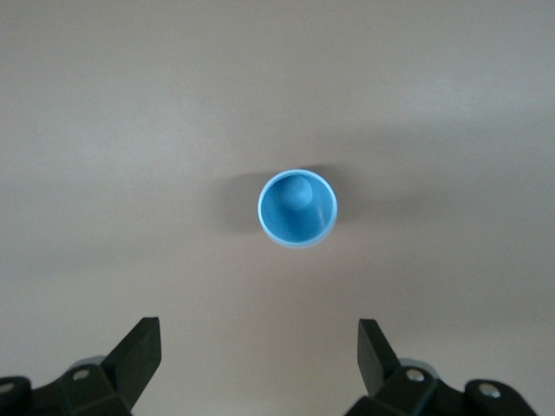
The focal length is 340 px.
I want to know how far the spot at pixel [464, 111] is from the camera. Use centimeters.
Approximately 41.6 centimeters.
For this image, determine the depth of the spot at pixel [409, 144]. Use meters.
Approximately 0.423 meters.
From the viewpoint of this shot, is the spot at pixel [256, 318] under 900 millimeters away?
Yep.
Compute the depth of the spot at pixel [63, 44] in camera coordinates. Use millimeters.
Approximately 392 millimeters.
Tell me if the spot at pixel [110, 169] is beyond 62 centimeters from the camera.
Nope.
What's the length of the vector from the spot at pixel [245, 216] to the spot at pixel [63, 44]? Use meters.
Approximately 0.296 meters.
